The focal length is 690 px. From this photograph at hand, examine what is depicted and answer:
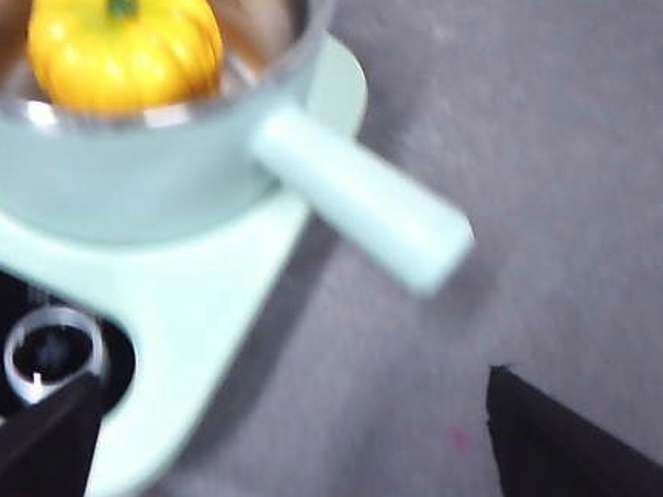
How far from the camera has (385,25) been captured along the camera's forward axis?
454 mm

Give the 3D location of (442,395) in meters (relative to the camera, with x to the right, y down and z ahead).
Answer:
(0.052, 0.070, 0.335)

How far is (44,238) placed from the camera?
0.28 m

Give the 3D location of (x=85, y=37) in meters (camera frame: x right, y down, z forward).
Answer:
(-0.097, -0.084, 0.270)

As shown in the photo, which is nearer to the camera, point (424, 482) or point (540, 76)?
point (424, 482)

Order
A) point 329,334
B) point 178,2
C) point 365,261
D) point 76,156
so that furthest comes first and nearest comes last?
1. point 365,261
2. point 329,334
3. point 178,2
4. point 76,156

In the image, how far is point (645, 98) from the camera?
1.494 feet

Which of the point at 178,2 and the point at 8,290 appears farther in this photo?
the point at 178,2

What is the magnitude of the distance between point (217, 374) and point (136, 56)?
0.13 metres

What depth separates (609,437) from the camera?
0.10 m

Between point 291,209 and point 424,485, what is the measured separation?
0.443 feet

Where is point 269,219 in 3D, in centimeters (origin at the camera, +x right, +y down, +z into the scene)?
(-2.7, -1.2, 30.1)

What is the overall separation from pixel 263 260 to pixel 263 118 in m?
0.07

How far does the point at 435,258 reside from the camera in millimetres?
230

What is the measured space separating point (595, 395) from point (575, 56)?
233 mm

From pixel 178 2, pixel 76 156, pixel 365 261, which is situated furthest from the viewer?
pixel 365 261

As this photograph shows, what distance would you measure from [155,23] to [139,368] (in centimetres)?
13.8

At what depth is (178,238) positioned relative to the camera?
0.28 meters

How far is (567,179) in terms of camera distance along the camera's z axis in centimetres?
41.2

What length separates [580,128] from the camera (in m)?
0.43

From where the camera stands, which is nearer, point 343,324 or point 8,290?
point 8,290

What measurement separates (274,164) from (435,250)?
0.07 m

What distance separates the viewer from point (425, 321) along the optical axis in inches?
13.88
